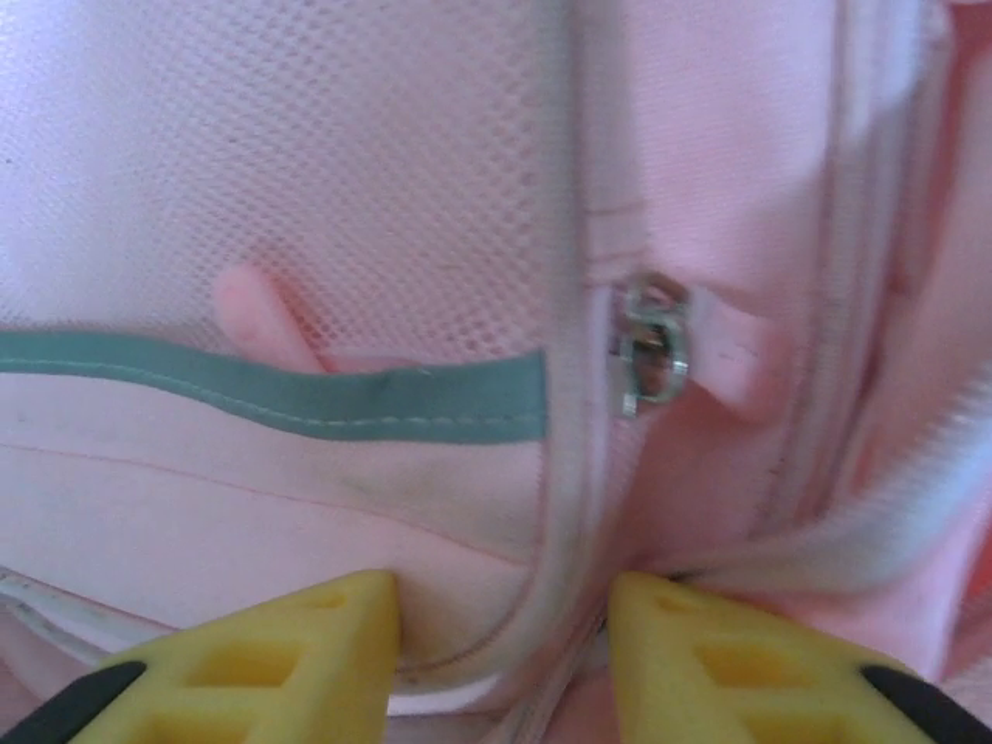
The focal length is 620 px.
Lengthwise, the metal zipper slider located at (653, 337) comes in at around 17 millimetres.
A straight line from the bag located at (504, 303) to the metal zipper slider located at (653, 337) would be 20 millimetres long.
